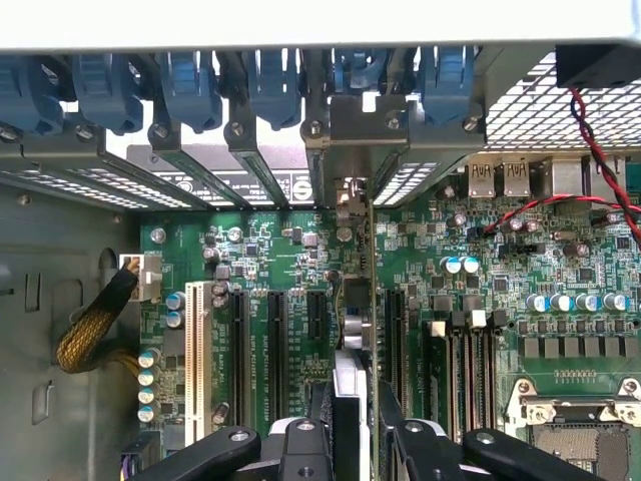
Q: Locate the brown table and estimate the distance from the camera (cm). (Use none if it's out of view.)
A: none
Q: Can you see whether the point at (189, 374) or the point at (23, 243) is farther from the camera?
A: The point at (189, 374) lies farther out.
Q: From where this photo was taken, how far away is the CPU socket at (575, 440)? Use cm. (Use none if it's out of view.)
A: Looks like 20.3 centimeters.
